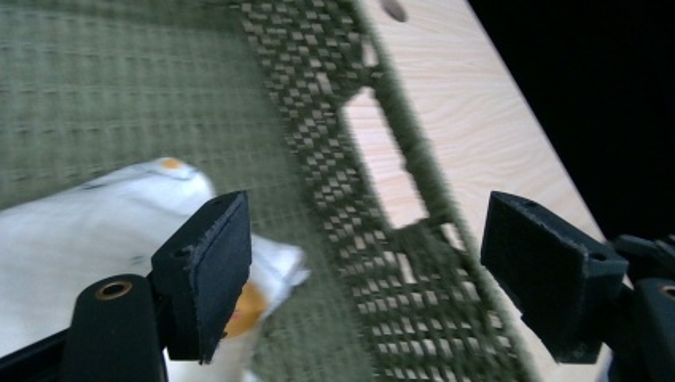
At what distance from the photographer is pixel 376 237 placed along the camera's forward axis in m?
0.210

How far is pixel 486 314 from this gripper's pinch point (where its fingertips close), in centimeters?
9.5

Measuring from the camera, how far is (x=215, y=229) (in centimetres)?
7.6

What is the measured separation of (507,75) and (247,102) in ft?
1.839

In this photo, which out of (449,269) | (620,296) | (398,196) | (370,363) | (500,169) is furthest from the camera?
(500,169)

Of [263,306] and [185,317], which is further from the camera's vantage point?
[263,306]

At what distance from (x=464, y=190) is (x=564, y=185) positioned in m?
0.287

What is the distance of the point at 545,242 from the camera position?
0.076m

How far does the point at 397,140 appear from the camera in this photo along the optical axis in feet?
0.589

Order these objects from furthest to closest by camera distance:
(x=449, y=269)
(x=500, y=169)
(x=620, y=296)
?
1. (x=500, y=169)
2. (x=449, y=269)
3. (x=620, y=296)

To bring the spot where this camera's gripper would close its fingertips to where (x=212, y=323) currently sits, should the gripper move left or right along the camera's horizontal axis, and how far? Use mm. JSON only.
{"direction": "left", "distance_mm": 37}

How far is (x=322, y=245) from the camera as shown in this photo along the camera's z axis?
0.800ft

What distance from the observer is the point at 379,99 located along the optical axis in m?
0.185

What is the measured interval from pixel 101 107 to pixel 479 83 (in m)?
0.528

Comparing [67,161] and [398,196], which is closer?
[67,161]

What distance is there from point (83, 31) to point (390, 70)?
0.183m

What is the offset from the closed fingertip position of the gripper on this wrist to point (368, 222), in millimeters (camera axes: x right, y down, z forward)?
(9, 13, 100)

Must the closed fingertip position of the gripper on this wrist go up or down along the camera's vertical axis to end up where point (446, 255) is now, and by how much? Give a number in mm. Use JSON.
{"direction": "down", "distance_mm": 26}

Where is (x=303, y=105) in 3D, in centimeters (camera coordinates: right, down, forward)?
(-2.2, -5.8, 23.6)

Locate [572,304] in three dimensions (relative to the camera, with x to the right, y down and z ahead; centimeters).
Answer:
(4.7, 2.3, 6.8)

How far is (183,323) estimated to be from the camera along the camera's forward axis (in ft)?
0.222

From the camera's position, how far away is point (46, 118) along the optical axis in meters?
0.177

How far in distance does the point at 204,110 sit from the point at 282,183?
0.231 feet

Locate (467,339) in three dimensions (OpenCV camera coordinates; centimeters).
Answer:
(6.7, 7.6, 17.5)

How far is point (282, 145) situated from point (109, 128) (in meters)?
0.107

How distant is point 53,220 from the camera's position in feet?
0.514

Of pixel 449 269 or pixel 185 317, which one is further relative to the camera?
pixel 449 269
